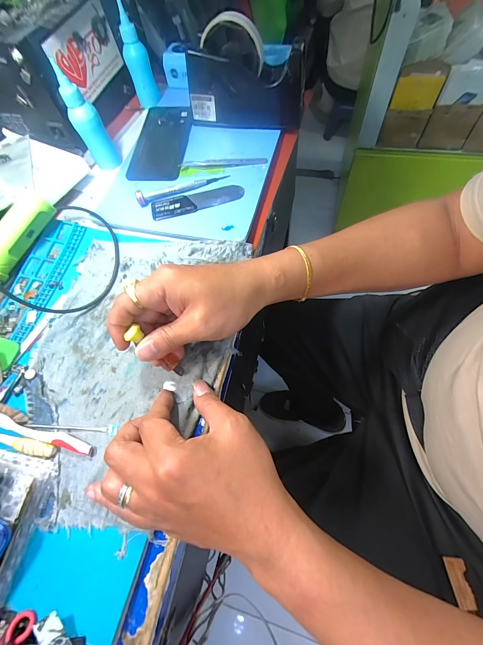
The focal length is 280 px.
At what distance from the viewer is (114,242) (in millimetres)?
346

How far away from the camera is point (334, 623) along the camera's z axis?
173 millimetres

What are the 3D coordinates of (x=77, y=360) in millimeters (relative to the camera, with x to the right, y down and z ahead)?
(-168, 39, 291)

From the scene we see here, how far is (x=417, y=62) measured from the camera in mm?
717

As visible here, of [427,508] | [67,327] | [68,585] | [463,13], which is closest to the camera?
[68,585]

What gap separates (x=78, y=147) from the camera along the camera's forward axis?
0.42 metres

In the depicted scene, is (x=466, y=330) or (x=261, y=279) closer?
(x=261, y=279)

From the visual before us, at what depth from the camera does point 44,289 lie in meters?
0.33

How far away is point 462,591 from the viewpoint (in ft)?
1.08

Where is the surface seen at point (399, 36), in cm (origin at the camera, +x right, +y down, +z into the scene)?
(37.3, -67.3, 67.1)

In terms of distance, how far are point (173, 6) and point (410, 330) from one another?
0.81m

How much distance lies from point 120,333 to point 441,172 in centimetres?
120.3

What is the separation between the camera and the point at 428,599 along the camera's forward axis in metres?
0.20

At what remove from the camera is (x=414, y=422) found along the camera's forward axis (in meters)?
0.37

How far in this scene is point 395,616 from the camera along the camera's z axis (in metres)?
0.18

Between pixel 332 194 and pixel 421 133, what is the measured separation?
0.66 m

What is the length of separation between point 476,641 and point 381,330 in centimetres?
33.7

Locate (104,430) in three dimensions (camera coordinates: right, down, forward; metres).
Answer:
(-0.124, 0.099, 0.259)

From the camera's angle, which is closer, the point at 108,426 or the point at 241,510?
the point at 241,510

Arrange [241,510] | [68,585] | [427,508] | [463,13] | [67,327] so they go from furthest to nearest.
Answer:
[463,13], [427,508], [67,327], [68,585], [241,510]

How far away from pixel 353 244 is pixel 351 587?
27.1 cm

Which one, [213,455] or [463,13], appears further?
[463,13]

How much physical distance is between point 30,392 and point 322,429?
0.86 meters
